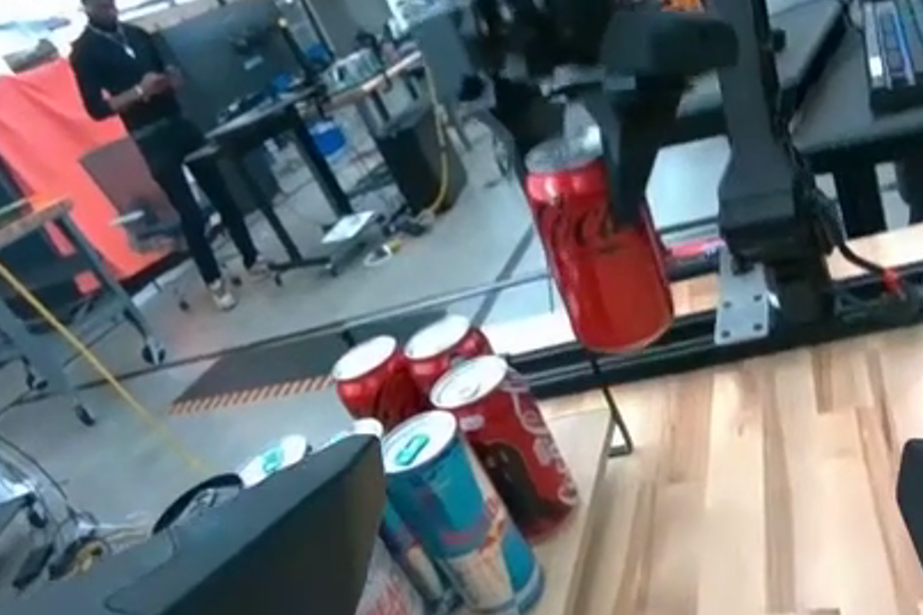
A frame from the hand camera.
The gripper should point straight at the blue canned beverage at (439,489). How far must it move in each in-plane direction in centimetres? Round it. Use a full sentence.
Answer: Centering the claw on the blue canned beverage at (439,489) means moving it 9 centimetres to the left and 17 centimetres down.
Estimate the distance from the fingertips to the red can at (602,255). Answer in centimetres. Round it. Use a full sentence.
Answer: The Euclidean distance from the gripper fingertips to the red can at (602,255) is 31 centimetres.
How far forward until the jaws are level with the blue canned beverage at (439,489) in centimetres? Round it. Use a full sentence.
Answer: The approach-axis offset between the TCP and the blue canned beverage at (439,489) is 27 centimetres.
